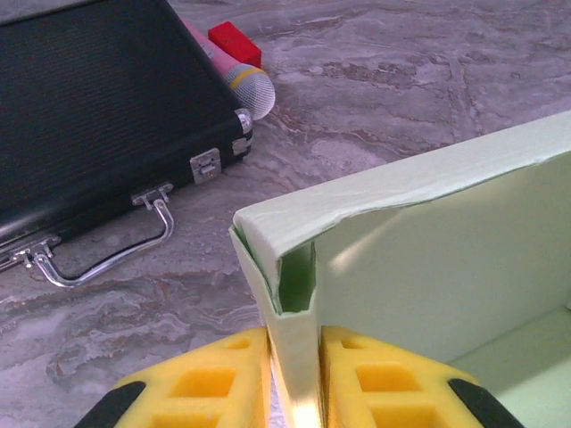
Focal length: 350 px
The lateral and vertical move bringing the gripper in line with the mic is 0.040 metres left and 0.038 metres up.
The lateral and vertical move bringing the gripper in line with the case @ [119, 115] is 0.142 metres left and 0.023 metres up.
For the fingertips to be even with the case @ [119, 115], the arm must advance 0.219 metres.
